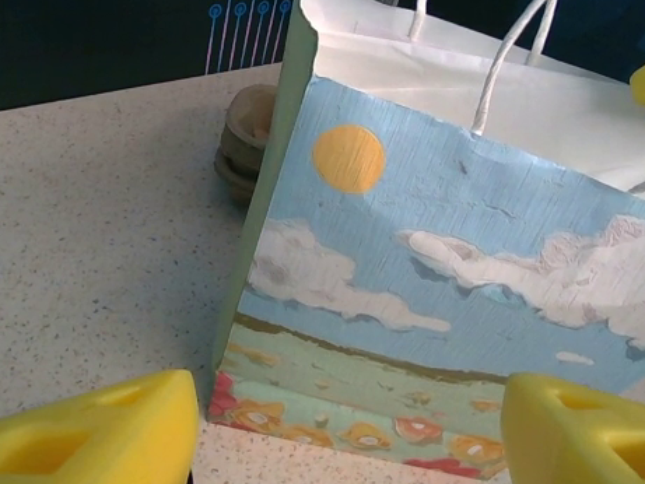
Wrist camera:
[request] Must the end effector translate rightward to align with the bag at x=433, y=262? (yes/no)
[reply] yes
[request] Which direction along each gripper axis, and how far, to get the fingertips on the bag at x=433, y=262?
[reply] 3.8 cm right, 6.6 cm down, 14.3 cm forward
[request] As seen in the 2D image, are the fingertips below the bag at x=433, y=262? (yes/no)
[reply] yes
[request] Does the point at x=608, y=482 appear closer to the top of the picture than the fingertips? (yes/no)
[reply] no
